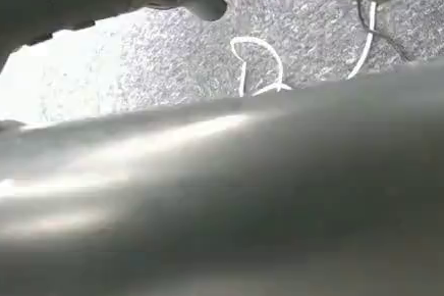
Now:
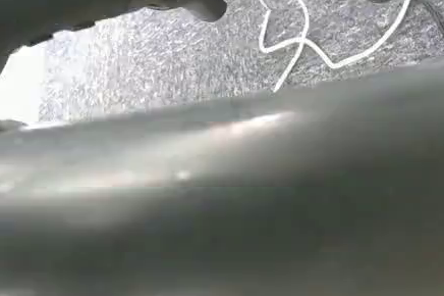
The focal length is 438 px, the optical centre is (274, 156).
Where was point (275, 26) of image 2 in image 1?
[253, 76]
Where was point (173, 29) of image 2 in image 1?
[157, 92]
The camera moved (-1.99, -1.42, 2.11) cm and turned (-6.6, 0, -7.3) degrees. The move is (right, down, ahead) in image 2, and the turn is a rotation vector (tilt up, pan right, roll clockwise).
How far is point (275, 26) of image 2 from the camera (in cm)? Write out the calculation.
Match in image 1: (253, 76)
Lens distortion: small
Corrected for the turn = (253, 76) rotated by (6.6, 0, 7.3) degrees = (266, 21)
Parallax in x = 266 − 275 = -9 px, too small to triangulate
Depth ≈ 84.6 cm
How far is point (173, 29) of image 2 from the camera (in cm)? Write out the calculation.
Match in image 1: (157, 92)
Lens distortion: small
Corrected for the turn = (157, 92) rotated by (6.6, 0, 7.3) degrees = (167, 25)
Parallax in x = 167 − 173 = -6 px, too small to triangulate
Depth ≈ 105.6 cm
